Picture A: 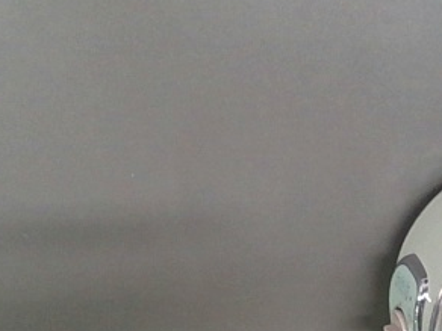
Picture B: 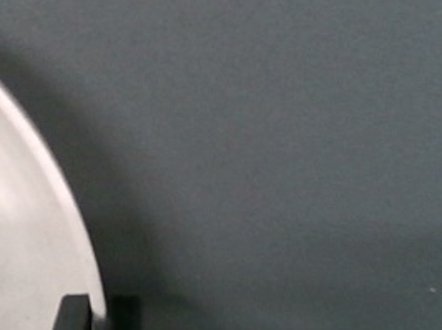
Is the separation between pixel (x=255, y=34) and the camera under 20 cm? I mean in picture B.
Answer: Yes.
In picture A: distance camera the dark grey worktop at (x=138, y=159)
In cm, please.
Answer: The depth is 56.2 cm.
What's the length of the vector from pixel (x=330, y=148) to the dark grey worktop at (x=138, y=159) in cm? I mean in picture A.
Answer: Somewhere around 18.2 cm.
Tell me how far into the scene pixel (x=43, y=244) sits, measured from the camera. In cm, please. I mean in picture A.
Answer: The depth is 58.2 cm.
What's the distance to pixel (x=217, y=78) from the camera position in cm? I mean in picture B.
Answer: Depth: 17.0 cm.
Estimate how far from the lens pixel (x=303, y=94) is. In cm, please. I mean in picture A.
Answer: About 54.4 cm from the camera.
